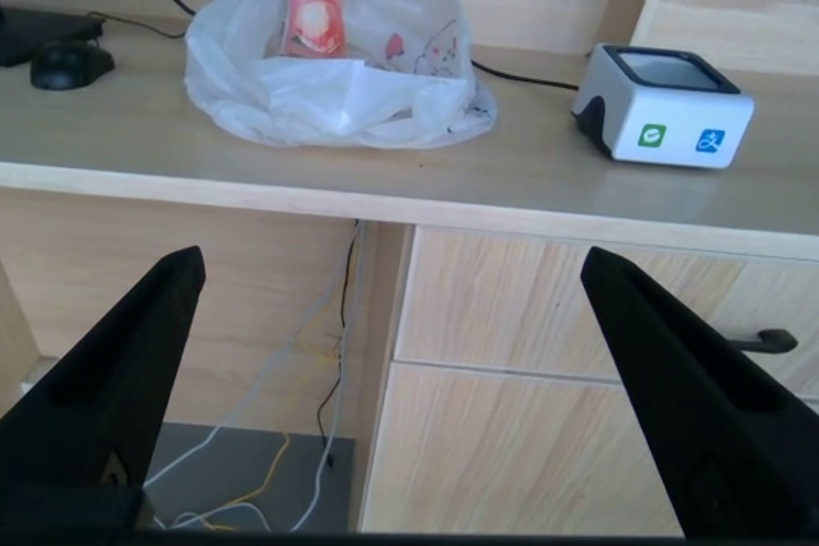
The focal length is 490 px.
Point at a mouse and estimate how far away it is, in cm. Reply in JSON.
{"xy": [69, 62], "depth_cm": 43.0}
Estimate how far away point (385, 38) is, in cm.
53.1
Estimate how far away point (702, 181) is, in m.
0.370
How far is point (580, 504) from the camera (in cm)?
51.4
